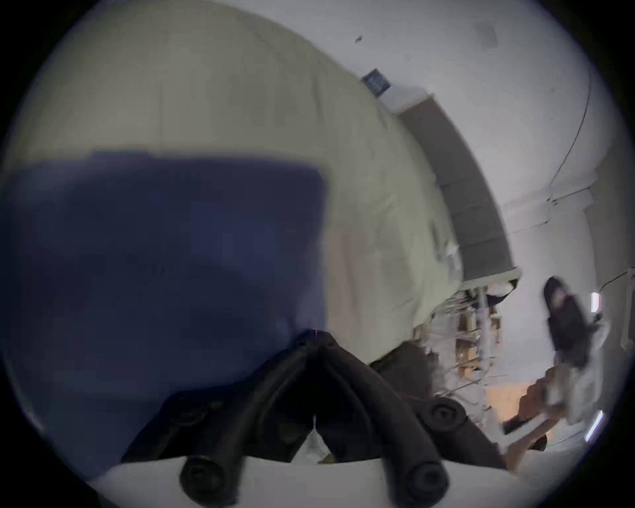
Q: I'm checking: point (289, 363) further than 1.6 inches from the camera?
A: Yes.
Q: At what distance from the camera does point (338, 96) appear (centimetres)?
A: Approx. 30.5 centimetres.
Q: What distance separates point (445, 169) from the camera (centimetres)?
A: Approx. 75.9 centimetres.
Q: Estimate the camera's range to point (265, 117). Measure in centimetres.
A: Approx. 15.4 centimetres.
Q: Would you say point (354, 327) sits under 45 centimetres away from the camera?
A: Yes.
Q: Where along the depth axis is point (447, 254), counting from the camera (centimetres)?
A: Approx. 61.9 centimetres.
